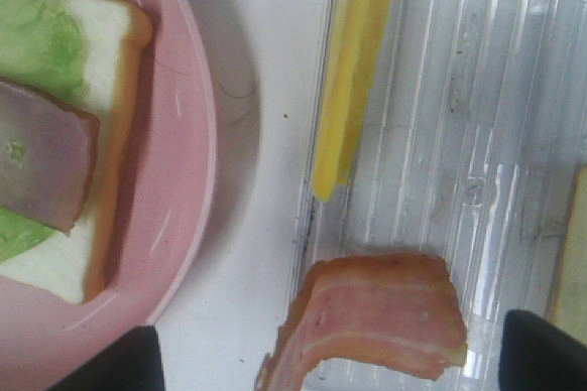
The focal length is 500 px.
How far left or right of the fingertips is the bacon near <379, 309>? (in inches) Digits only. Count right as positive.
Answer:
0.9
Along the tool's pointing axis, how far past the tip is the bread near <66, 266>? (in inches) Digits only.
Answer:
2.7
For alignment with the plate near <50, 337>, what lateral step should the arm take? (in inches) Digits only. Use signs: + is right.
Answer:
-4.3
distance camera the plate near <50, 337>
(in inches) Digits only.
Answer:
8.1
